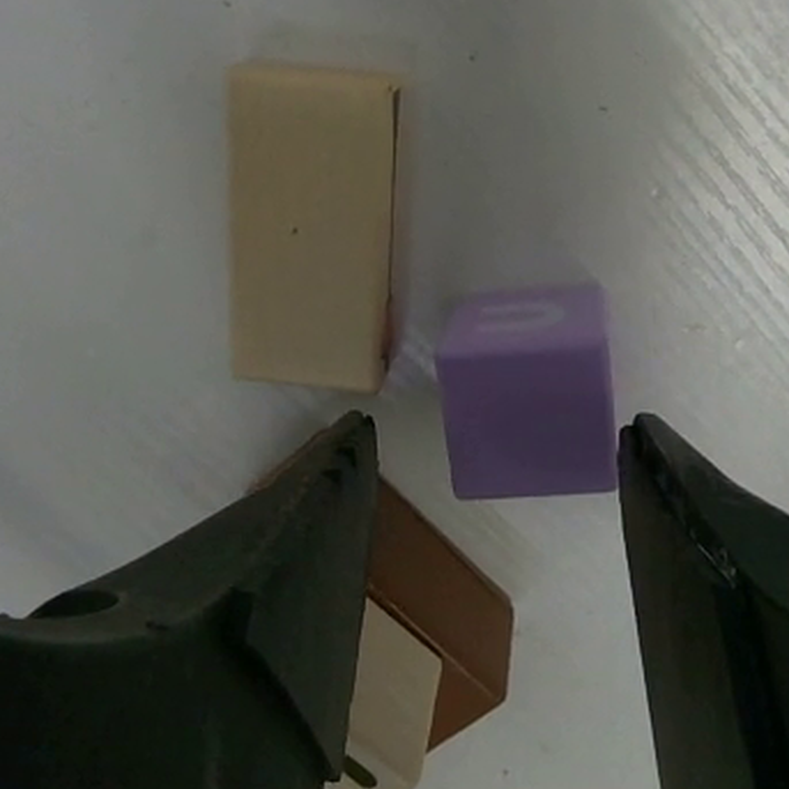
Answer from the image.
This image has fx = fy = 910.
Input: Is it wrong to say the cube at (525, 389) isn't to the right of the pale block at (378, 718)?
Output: Yes.
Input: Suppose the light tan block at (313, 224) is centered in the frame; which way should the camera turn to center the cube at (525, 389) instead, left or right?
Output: Right.
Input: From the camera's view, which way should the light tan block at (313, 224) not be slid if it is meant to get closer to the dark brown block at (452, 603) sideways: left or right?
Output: Left.
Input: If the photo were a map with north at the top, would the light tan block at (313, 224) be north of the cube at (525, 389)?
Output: Yes.
